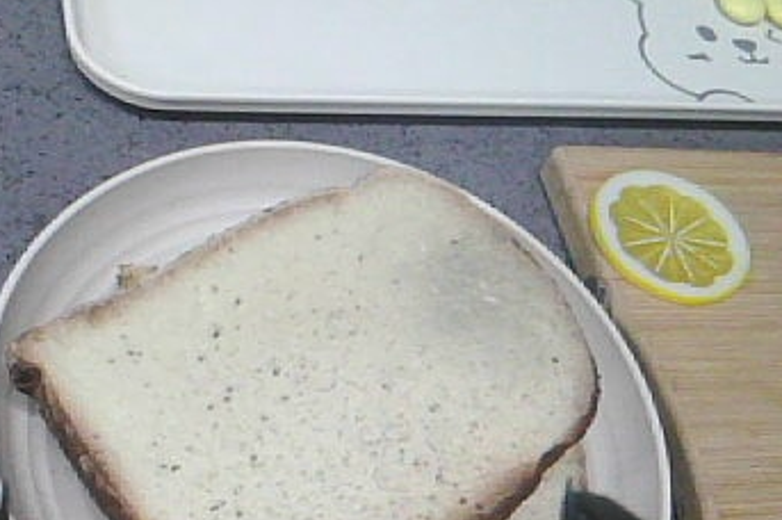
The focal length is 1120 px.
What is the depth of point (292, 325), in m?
0.299
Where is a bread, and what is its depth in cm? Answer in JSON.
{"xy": [308, 411], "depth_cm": 28.7}
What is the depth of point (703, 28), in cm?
51.1
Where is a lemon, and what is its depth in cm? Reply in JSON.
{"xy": [673, 240], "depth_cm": 39.8}
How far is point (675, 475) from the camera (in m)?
0.347
